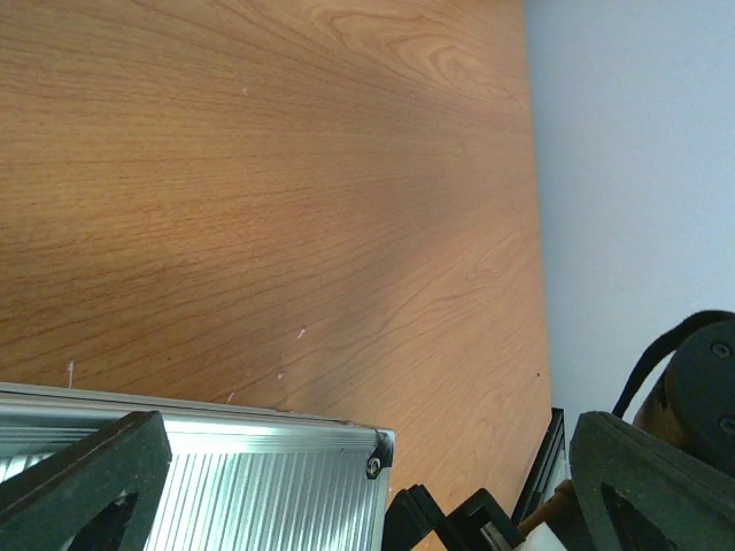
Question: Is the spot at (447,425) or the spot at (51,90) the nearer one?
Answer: Should be the spot at (51,90).

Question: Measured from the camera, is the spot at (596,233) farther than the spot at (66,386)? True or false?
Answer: True.

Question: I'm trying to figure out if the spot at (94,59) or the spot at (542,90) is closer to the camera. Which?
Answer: That's the spot at (94,59).

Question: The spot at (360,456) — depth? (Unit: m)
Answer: About 0.167m from the camera.

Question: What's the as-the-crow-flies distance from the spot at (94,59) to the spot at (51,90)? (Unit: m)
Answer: Approximately 0.017m.

